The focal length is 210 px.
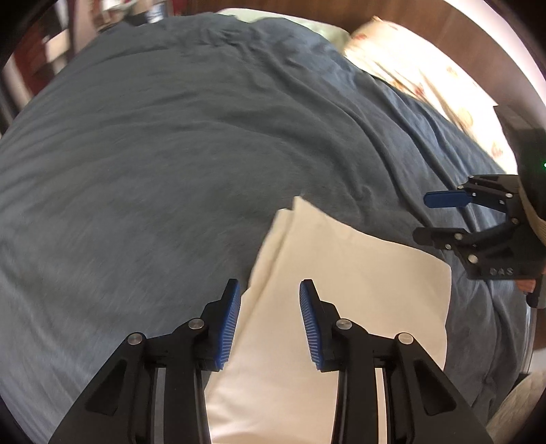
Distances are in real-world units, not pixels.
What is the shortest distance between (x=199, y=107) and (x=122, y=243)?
20.6 cm

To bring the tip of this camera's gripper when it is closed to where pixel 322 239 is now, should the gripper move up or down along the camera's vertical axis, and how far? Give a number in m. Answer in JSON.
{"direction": "up", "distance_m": 0.028}

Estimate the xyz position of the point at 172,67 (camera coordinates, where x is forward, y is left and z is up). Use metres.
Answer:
(0.295, 0.201, 0.338)

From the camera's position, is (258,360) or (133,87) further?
(133,87)

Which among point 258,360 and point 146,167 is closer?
point 258,360

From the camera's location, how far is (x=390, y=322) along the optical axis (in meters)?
0.160

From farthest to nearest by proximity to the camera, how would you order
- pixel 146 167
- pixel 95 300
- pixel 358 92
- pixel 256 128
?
pixel 358 92 > pixel 256 128 > pixel 146 167 > pixel 95 300

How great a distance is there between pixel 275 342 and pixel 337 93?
0.365 meters

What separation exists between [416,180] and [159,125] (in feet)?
1.200

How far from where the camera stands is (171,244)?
169 millimetres

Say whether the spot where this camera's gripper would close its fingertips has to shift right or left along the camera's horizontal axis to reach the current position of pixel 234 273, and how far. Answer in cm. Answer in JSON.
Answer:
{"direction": "left", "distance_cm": 2.9}

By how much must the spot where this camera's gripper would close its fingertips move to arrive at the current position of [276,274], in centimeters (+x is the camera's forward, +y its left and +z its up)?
(3.7, -0.6, 0.0)

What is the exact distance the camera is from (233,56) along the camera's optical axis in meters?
0.317

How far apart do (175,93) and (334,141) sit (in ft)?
0.845

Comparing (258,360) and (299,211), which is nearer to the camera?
(258,360)

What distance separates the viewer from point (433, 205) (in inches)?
6.67

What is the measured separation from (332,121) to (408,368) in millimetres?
287

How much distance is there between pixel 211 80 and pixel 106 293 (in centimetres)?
34.3

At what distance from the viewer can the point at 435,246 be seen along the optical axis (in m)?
0.132

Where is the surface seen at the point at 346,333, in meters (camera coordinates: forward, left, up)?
(0.071, -0.029, -0.039)

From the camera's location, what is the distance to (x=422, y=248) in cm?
20.1

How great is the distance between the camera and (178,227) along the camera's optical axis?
176 millimetres

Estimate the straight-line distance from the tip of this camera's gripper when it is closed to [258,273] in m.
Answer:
0.038

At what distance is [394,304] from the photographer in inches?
6.65

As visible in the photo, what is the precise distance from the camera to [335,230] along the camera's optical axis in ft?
0.640

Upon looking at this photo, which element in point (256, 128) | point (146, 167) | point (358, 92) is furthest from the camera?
point (358, 92)

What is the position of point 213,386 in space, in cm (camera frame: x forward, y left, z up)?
(12.6, 4.4, -11.8)
